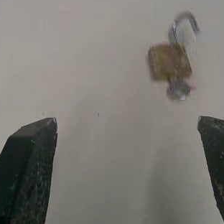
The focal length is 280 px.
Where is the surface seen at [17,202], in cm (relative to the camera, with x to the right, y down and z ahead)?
(-2.1, 2.0, 6.3)

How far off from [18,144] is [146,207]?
0.245ft

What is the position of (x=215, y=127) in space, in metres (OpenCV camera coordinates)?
(0.033, 0.005, 0.090)

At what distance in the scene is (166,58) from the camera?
181mm

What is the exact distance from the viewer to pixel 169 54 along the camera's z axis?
18.2 cm

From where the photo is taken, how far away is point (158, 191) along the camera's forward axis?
0.133 m

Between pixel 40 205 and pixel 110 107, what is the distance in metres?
0.092

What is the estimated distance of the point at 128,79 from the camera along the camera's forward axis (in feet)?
0.576

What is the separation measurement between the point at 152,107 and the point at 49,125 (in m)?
0.084

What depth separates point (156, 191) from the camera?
13.3 centimetres

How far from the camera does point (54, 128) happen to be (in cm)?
10.1

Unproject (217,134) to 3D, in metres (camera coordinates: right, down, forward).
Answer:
(0.033, 0.007, 0.089)

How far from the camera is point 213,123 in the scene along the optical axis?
0.095 m

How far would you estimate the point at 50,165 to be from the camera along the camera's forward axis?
0.303 feet

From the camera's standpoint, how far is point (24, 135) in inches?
3.11
